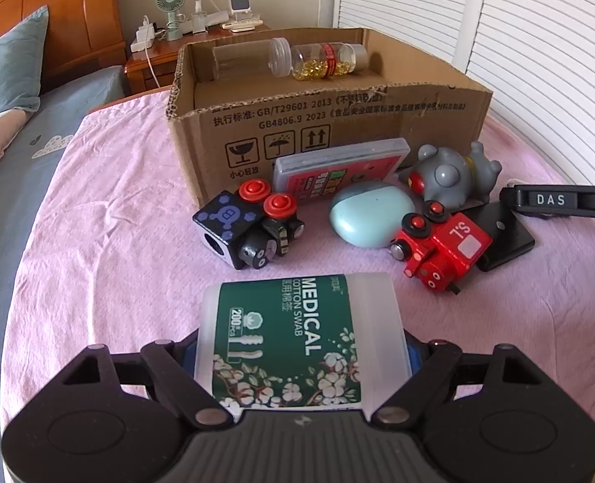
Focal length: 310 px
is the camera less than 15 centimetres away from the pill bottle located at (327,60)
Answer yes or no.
no
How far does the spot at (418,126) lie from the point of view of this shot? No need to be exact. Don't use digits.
twenty-one centimetres
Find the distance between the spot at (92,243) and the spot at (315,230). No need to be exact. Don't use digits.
seventeen centimetres
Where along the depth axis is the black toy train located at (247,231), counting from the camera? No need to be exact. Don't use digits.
seventeen centimetres
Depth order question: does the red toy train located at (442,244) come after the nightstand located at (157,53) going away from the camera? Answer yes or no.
no
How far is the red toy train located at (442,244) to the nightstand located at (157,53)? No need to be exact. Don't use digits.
ninety-four centimetres
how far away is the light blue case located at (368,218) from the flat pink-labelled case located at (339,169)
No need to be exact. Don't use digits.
three centimetres
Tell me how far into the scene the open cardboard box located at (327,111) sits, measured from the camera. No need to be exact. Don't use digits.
eighteen centimetres
